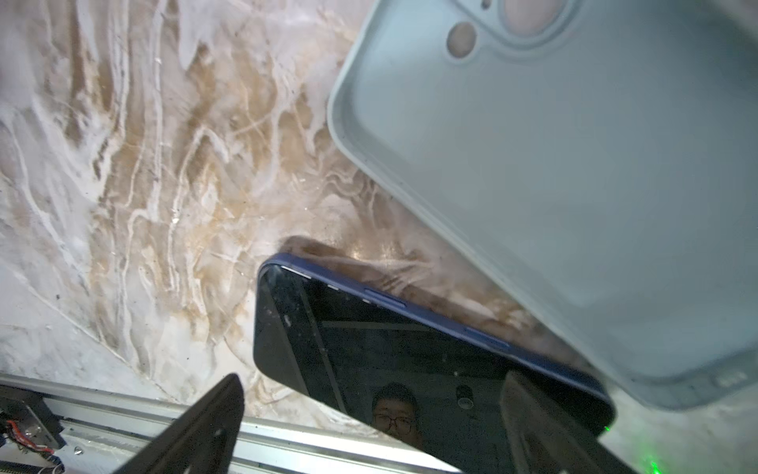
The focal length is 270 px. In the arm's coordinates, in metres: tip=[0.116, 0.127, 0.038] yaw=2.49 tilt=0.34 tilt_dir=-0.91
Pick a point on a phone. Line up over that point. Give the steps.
Phone: at (401, 367)
Spot straight below the gripper: (386, 347)
Offset right in the image ≈ 0.006 m
Offset up in the image ≈ -0.009 m
Image right, in the arm's axes = (cos(yaw), sin(yaw)) = (cos(2.49), sin(2.49)) = (-0.795, 0.606)
Image up, in the arm's axes = (-sin(yaw), cos(yaw)) = (-0.606, -0.795)
Move = offset right × image right + offset up × image up = 0.006 × (-0.795, 0.606) + (-0.009) × (-0.606, -0.795) = (0.001, 0.011) m
Target = tip + move = (0.116, 0.127) + (0.001, 0.011) = (0.117, 0.138) m
Distance to move = √(0.001² + 0.011²) = 0.011 m
Lined up before the move (within 0.02 m)? 0.011 < 0.02, so yes
